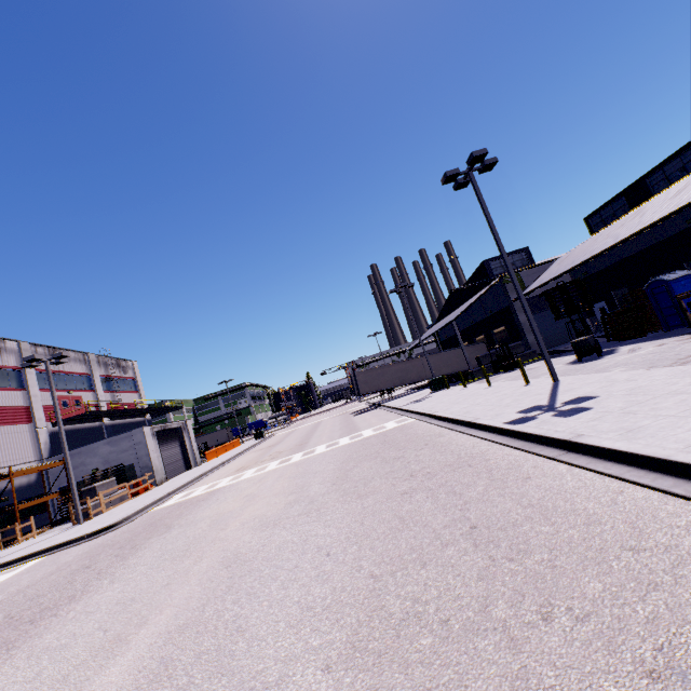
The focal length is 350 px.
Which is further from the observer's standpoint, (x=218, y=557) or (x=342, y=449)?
(x=342, y=449)

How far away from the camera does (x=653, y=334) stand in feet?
65.5

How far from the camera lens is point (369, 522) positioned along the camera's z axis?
6.67 m

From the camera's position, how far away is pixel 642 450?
5.12 meters

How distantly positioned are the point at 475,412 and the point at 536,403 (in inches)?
92.3

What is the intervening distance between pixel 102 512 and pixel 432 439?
70.3 feet

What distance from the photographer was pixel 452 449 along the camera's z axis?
9.91m

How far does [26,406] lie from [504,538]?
3615 centimetres

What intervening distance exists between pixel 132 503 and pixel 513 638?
24.4 meters

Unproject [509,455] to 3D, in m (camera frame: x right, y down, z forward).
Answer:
(3.71, 2.49, 7.84)

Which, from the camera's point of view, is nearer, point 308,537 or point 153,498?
point 308,537

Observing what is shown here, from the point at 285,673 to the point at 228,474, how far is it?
2039 centimetres

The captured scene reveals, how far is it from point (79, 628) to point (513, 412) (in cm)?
1142

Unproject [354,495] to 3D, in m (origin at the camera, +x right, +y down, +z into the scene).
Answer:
(0.23, 3.78, 8.73)

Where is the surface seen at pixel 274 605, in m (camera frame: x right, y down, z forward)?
(-0.99, 3.64, 4.84)

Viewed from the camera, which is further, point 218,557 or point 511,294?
point 511,294

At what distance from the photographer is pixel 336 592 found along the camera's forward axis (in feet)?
15.3

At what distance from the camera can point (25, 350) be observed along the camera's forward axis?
2905cm

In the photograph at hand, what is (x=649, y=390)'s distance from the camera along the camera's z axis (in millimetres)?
8258

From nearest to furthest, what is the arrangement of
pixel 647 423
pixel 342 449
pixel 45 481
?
pixel 647 423 < pixel 342 449 < pixel 45 481

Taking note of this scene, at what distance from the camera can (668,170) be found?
2434cm

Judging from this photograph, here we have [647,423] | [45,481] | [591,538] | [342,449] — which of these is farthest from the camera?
[45,481]

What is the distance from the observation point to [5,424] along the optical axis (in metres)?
25.6
